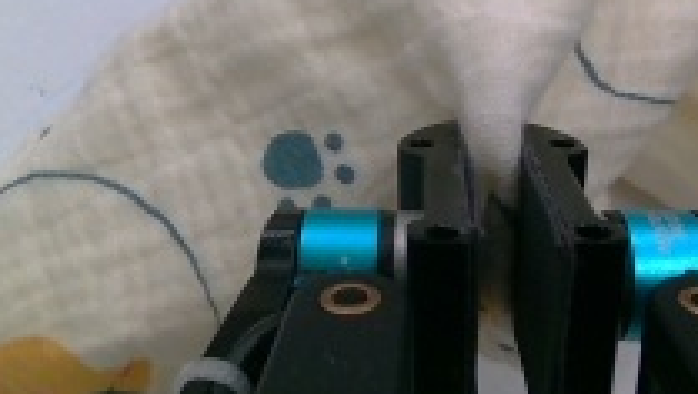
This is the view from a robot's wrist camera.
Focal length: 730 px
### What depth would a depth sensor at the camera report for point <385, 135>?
5 inches or so.

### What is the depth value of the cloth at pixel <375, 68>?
Maybe 4 inches.

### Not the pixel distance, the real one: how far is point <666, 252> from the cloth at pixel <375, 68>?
It comes to 2 inches.

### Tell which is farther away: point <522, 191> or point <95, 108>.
Point <95, 108>, it's more distant.

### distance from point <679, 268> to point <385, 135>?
My estimate is 2 inches.

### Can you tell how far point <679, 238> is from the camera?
I'd estimate 3 inches.

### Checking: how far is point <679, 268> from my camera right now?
That's 3 inches.

